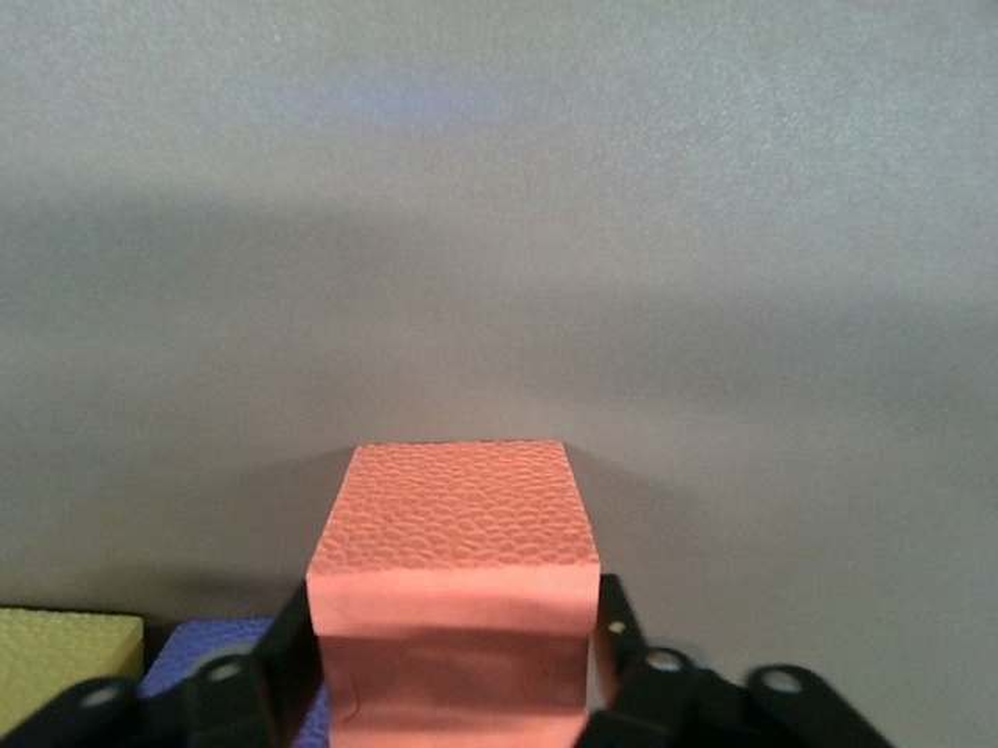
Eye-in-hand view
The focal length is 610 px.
Trimming a strip off just one side edge, which side, right or left, would you crop to cut out the purple block at <195, 639> but keep the orange block at <452, 577>?
=> left
If the orange block at <452, 577> got shoved away from the purple block at <195, 639>, would it move to the right from the camera's view?
=> yes
In a depth map from this camera where larger values mean farther, would the yellow block at <53, 650> have a larger value than the orange block at <452, 577>?
=> yes
Would a rule saying the gripper must be to the right of the yellow block at <53, 650>, in the camera's view, be satisfied?
=> yes
If an ultrasonic sensor beside the lens pinged both, which echo would return first: the purple block at <195, 639> or the orange block at <452, 577>?
=> the orange block
